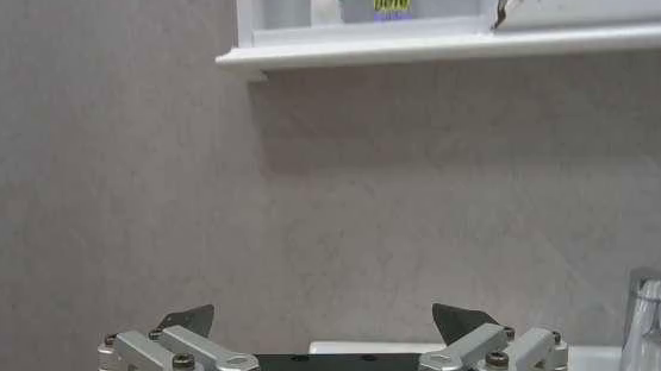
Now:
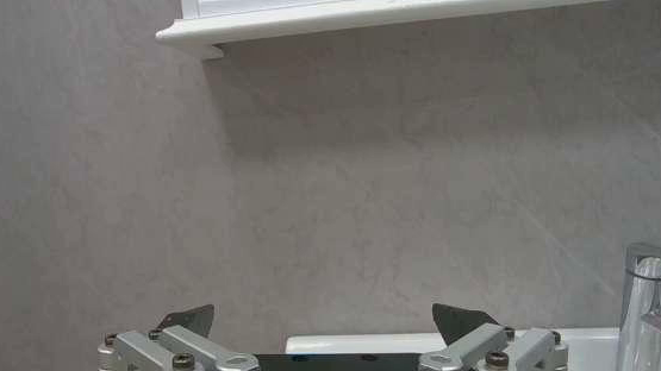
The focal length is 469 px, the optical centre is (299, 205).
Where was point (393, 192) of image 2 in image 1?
[416, 211]
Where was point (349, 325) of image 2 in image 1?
[368, 333]
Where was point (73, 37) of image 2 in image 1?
[129, 56]
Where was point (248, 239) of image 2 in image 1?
[278, 248]
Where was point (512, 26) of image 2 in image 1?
[531, 66]
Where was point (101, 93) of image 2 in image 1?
[152, 107]
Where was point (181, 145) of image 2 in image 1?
[222, 159]
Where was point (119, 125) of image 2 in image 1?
[166, 137]
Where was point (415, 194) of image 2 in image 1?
[435, 214]
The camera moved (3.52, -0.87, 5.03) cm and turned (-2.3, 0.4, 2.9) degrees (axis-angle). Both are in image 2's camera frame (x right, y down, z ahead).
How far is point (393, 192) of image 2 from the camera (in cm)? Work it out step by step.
In image 1: (416, 211)
Lens distortion: small
Without the rotation = (416, 211) rotated by (2.3, -0.4, -2.9) degrees = (412, 186)
Shift in x = 412 − 393 = 19 px
Pixels from centre = 412 − 299 = 113 px
Depth = (focal length × move right − pixels from centre × move ahead) / shift = (469 × 3.52 − 113 × 5.03) / 19 = (1650.88 − 568.39) / 19 = 1082.49 / 19 = 57.0 cm
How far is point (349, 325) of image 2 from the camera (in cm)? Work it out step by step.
In image 1: (368, 333)
Lens distortion: small
Without the rotation = (368, 333) rotated by (2.3, -0.4, -2.9) degrees = (370, 309)
Shift in x = 370 − 349 = 21 px
Pixels from centre = 370 − 299 = 71 px
Depth = (focal length × move right − pixels from centre × move ahead) / shift = (469 × 3.52 − 71 × 5.03) / 21 = (1650.88 − 357.13) / 21 = 1293.75 / 21 = 61.6 cm
